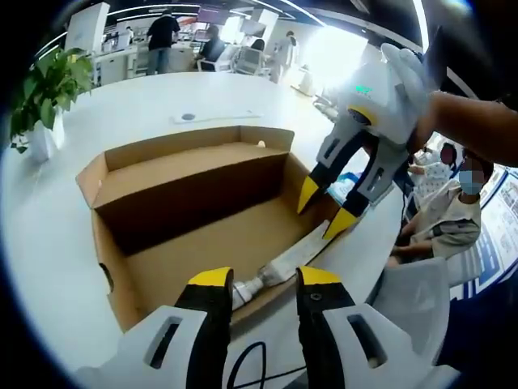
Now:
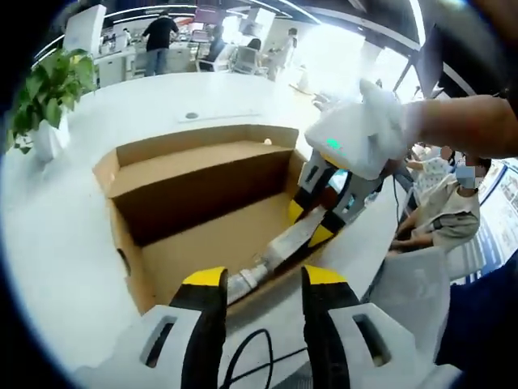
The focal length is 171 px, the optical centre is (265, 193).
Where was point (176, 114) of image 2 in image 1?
[172, 115]
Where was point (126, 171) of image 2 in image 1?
[114, 176]
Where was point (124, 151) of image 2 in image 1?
[112, 155]
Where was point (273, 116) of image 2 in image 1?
[273, 117]
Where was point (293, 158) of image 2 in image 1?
[288, 162]
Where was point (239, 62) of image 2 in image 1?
[242, 63]
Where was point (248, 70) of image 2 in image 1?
[250, 71]
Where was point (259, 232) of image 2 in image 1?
[252, 242]
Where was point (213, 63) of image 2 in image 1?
[214, 63]
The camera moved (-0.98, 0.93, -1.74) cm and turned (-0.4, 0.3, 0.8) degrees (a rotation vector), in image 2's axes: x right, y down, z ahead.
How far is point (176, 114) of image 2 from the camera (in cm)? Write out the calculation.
In image 1: (172, 115)
Lens distortion: too large to triangulate
Depth ≈ 41.1 cm
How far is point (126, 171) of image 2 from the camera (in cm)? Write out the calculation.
In image 1: (114, 176)
Lens distortion: too large to triangulate
Depth ≈ 20.5 cm
